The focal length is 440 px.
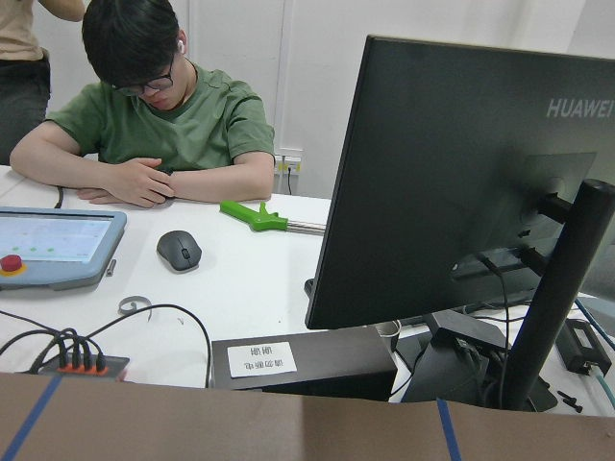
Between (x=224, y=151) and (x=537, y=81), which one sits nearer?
(x=537, y=81)

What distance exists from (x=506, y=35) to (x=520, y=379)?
1.64 metres

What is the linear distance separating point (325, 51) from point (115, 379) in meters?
1.87

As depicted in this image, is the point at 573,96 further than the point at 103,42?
No

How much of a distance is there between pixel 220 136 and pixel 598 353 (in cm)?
90.1

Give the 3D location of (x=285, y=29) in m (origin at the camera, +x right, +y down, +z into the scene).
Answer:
(-0.104, -0.912, 2.027)

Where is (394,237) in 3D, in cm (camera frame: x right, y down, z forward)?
(9.0, 0.9, 46.4)

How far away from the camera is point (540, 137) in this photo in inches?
18.13

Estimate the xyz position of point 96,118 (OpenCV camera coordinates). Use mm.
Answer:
(-518, -270, 1086)

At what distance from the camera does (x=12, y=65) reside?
4.357 feet

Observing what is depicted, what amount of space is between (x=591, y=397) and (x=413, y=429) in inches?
14.60

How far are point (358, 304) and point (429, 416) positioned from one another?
0.14 metres

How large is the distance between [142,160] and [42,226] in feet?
0.83

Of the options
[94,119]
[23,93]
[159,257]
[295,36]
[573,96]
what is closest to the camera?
[573,96]

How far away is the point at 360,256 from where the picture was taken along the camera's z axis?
1.527ft

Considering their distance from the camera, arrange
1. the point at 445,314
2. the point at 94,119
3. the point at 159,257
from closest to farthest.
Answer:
the point at 445,314
the point at 159,257
the point at 94,119

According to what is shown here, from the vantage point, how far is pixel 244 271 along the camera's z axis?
815mm

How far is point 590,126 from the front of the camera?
485mm

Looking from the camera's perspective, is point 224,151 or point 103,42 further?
point 224,151

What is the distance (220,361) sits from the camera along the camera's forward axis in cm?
53.8

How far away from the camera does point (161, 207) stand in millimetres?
979

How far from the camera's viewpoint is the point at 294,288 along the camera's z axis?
0.79m

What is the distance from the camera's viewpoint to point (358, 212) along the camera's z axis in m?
0.43
